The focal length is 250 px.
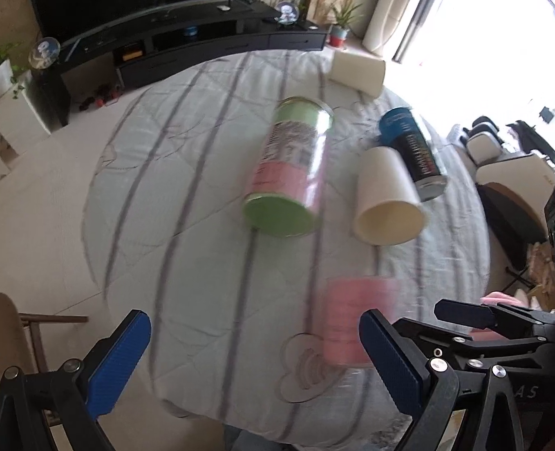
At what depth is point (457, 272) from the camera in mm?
259

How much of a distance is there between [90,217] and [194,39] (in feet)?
5.155

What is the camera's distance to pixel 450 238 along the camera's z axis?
0.278 m

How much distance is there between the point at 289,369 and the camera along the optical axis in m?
0.186

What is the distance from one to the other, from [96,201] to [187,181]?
10.4cm

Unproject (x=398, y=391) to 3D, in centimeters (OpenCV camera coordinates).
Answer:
(4.5, 5.8, 6.8)

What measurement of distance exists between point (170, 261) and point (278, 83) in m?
0.296

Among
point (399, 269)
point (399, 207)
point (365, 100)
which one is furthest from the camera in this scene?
point (365, 100)

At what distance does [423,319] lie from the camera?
0.226m

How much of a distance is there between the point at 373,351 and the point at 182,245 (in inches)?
7.04

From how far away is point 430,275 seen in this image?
0.819 feet

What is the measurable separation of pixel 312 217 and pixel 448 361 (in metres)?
0.142

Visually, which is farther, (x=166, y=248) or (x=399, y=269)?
(x=399, y=269)

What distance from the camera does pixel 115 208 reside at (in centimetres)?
21.6

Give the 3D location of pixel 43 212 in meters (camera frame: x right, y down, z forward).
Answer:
(-1.169, -0.090, 0.855)

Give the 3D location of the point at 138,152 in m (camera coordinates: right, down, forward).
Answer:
(-0.156, -0.086, 0.247)

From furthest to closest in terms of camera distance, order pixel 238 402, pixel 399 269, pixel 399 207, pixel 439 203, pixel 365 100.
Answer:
pixel 365 100 → pixel 439 203 → pixel 399 269 → pixel 399 207 → pixel 238 402

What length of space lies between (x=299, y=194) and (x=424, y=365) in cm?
14.4

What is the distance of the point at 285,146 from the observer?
203 mm

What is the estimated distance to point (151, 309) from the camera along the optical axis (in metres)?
0.186

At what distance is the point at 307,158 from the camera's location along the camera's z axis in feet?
0.660

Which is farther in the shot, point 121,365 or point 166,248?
point 166,248

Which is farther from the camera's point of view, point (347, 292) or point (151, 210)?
point (151, 210)
